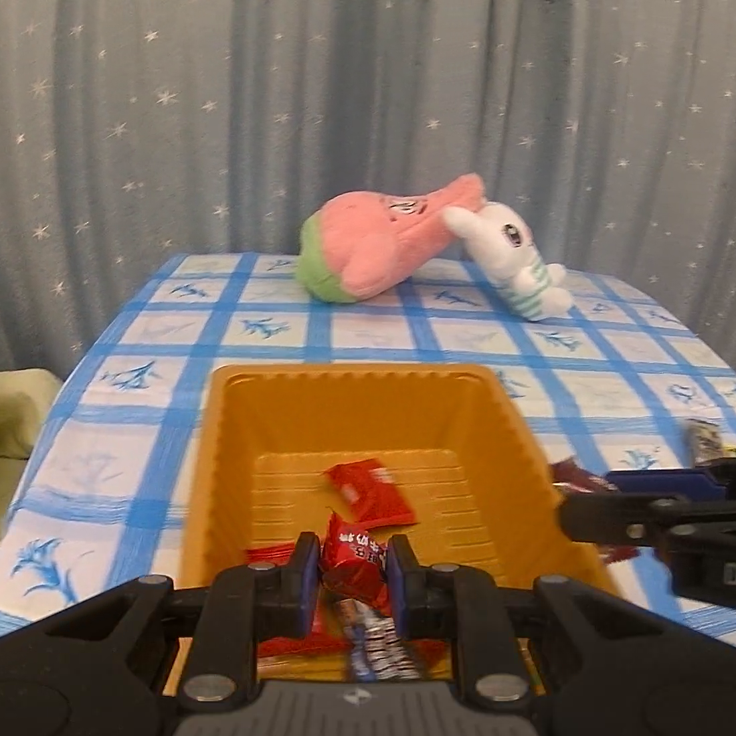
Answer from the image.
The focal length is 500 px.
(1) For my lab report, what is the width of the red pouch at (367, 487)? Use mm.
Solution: approx. 34 mm
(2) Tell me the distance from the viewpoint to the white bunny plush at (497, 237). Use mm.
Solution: approx. 533 mm
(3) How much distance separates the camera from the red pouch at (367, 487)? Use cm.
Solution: approx. 33.5 cm
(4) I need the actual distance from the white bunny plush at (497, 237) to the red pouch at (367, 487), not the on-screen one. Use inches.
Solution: approx. 14.2 in
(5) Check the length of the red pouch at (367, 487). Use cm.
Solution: approx. 5.1 cm
